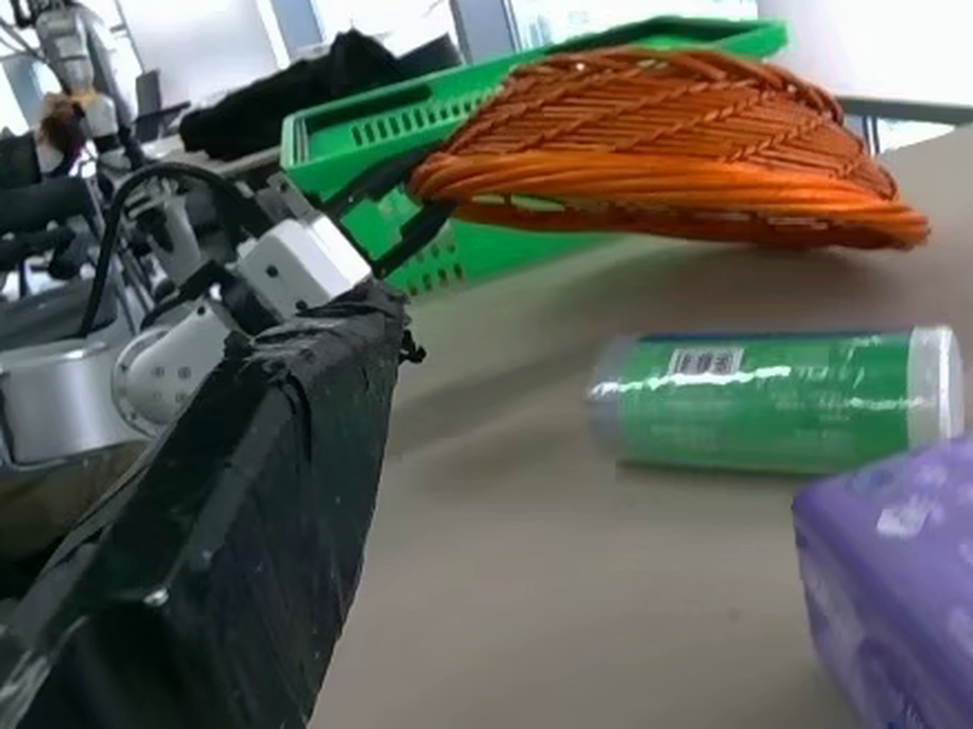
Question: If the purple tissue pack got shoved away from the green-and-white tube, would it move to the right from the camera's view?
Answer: Yes.

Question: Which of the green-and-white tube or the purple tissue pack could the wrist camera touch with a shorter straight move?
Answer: The purple tissue pack.

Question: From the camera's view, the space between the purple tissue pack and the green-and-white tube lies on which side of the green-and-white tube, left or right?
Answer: Right.

